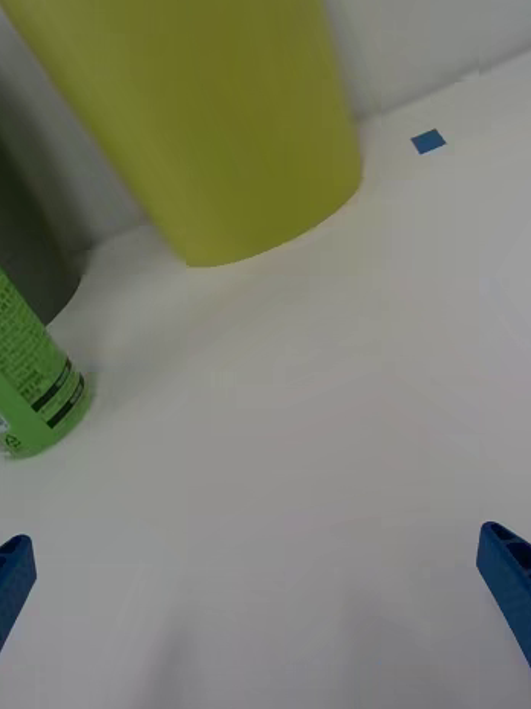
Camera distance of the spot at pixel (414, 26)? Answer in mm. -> Its depth is about 491 millimeters.
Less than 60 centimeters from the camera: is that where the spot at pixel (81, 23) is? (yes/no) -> yes
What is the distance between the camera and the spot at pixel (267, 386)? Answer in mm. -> 284 millimeters.
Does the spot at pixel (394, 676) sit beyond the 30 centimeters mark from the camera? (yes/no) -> no
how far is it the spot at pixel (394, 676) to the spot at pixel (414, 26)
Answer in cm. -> roughly 49.2 centimeters
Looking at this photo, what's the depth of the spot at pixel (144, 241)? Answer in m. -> The depth is 0.528 meters.
